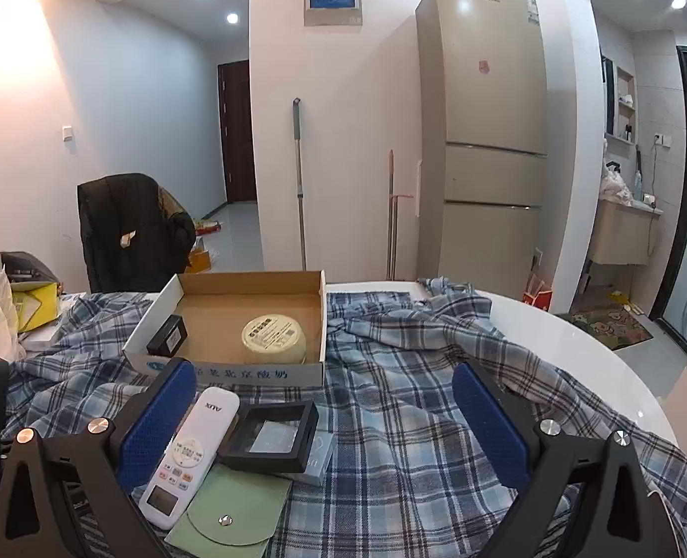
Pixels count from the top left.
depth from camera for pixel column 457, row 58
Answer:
3.1 feet
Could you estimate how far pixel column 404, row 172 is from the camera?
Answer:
5.4 feet
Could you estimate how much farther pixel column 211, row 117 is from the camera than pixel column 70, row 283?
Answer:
6.9 feet
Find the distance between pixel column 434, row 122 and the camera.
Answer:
4.1 feet
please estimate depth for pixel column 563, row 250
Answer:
4.5 feet
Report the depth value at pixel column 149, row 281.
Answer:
4.4 feet
